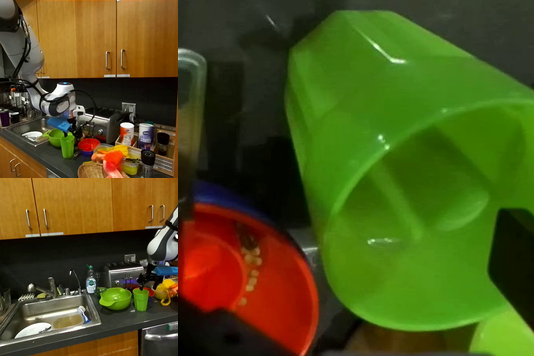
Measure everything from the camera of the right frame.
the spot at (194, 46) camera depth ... 237 mm.
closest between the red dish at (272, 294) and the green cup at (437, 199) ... The green cup.
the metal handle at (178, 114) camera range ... 194 mm.
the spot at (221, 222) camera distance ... 254 mm.
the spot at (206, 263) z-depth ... 277 mm.
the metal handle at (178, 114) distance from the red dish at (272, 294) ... 130 mm.
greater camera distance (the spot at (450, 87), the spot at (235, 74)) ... The spot at (235, 74).
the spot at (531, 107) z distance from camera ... 163 mm.
